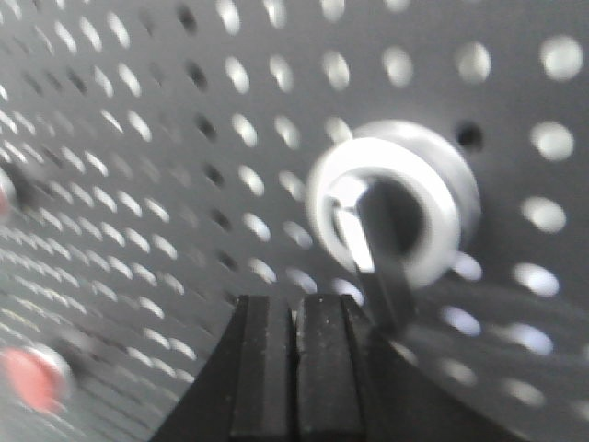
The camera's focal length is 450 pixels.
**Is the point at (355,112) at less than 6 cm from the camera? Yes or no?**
No.

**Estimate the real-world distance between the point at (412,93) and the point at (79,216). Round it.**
Around 17 cm.

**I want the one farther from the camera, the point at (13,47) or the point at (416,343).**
The point at (13,47).

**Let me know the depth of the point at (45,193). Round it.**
Around 22 cm.

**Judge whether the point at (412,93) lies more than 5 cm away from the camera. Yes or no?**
Yes.

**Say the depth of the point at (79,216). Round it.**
Around 22 cm.

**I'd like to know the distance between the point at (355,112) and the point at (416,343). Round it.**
Around 8 cm.

